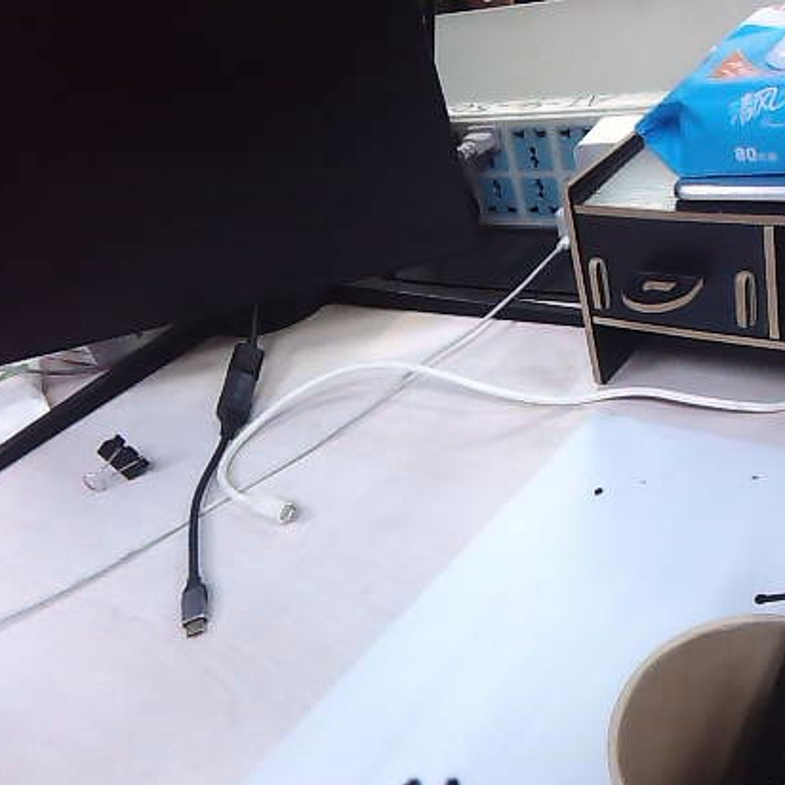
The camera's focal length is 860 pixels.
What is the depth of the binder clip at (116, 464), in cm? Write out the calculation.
Real size ≈ 3.8 cm
Edge pixels: (92, 489), (134, 447)
Size in the image = √((134 − 92)² + (489 − 447)²) = 59 px
Depth = focal length × real size / size in the image = 860 × 3.8 / 59 = 55.4 cm
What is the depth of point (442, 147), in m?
0.541
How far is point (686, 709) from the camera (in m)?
0.229
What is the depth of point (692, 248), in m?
0.424
